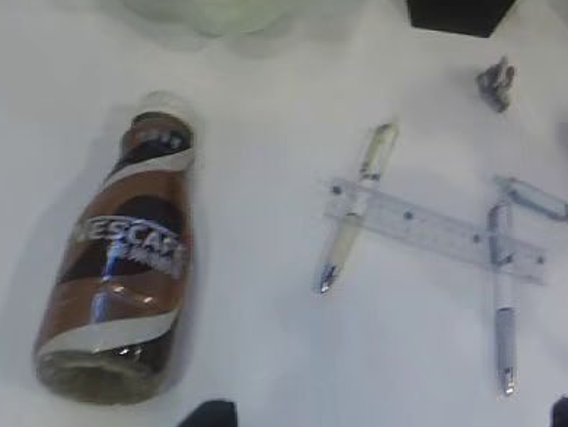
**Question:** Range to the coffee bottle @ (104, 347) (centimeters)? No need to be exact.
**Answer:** 30

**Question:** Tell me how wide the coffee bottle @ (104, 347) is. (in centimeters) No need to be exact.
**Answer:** 5

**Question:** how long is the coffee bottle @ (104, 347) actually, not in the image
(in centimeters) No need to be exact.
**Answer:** 17

